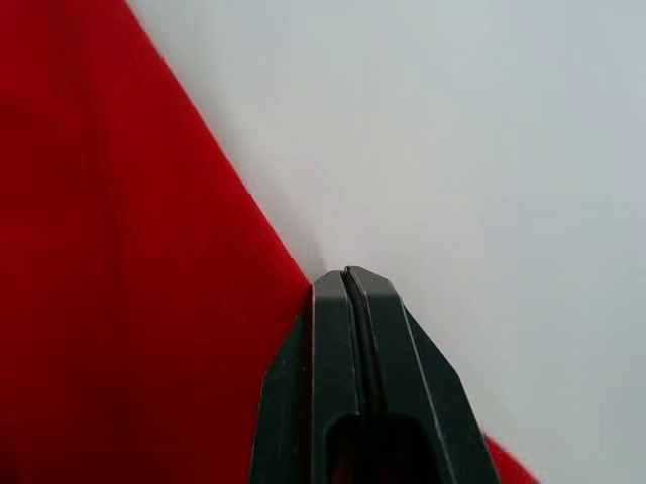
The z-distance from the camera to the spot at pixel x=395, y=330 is 66 mm.
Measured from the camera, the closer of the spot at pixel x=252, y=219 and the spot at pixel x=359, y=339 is the spot at pixel x=359, y=339.
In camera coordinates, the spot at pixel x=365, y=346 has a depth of 65 mm.
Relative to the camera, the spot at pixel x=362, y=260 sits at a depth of 116 mm.
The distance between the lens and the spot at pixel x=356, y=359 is 64 mm.
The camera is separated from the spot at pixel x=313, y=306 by 71 mm.
